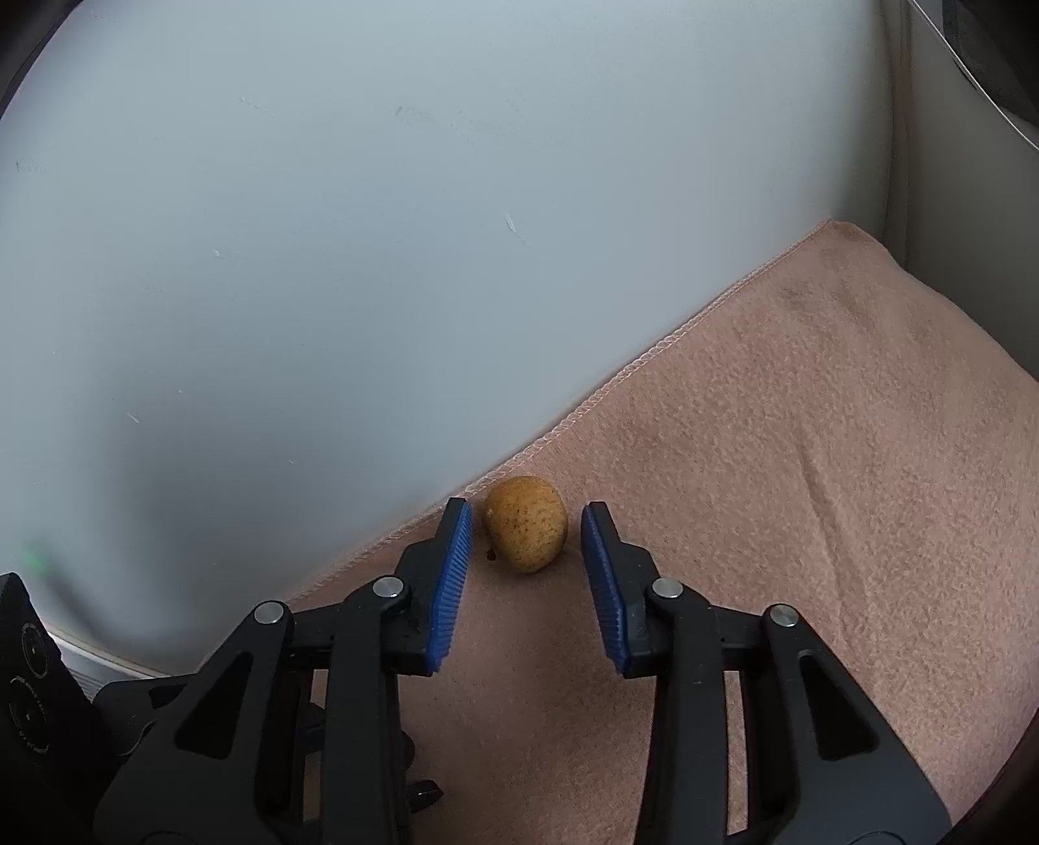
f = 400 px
Input: How about the small brown round fruit, does it exceed 1 cm across?
Output: yes
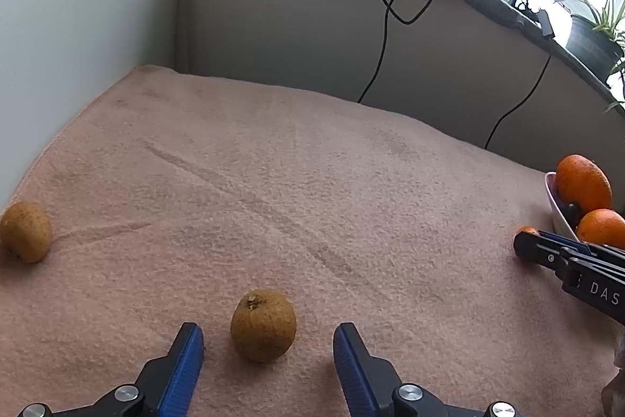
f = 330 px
Input: How about the yellowish fruit at x=264, y=316, does it exceed 3.9 cm across?
Output: no
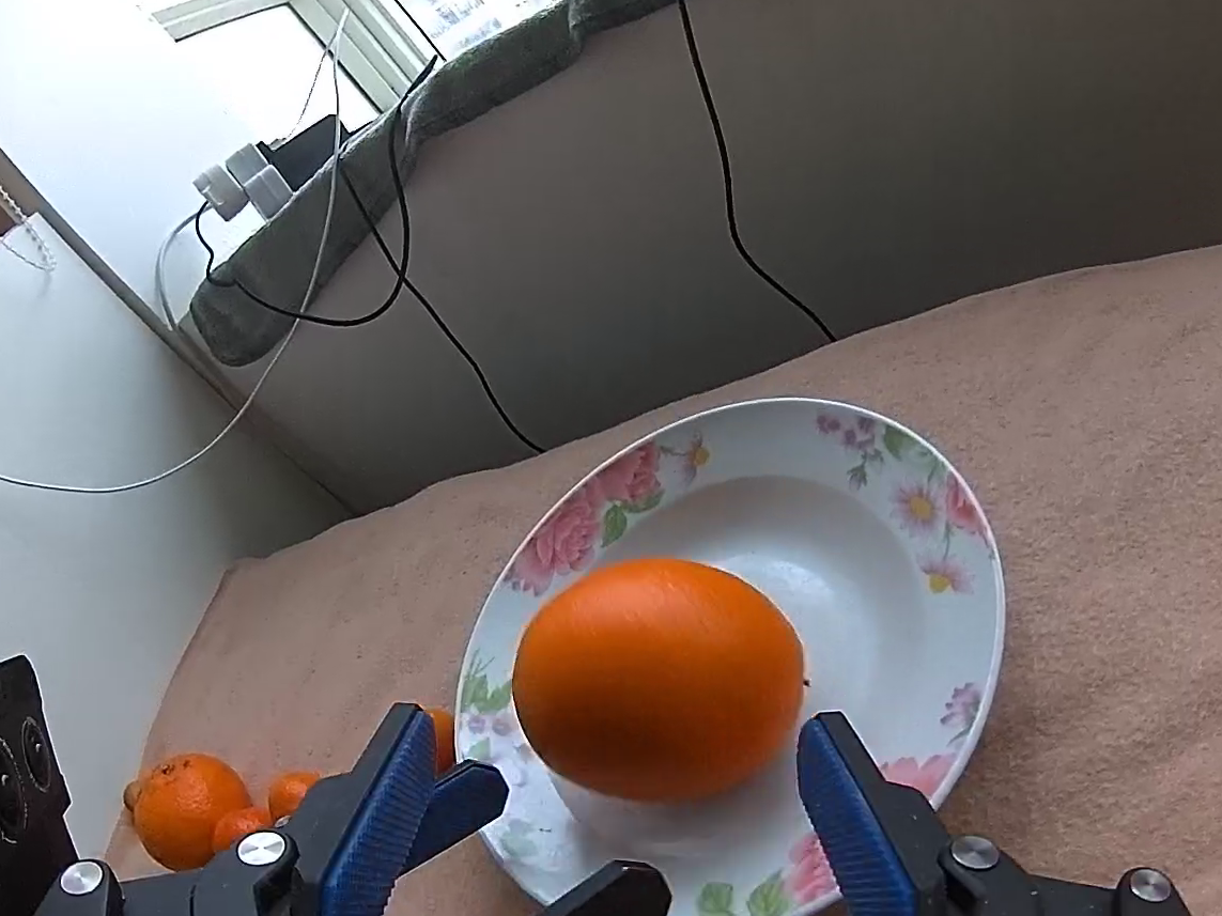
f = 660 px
Input: How about the large orange at x=656, y=683, does it exceed 10 cm across?
Output: no
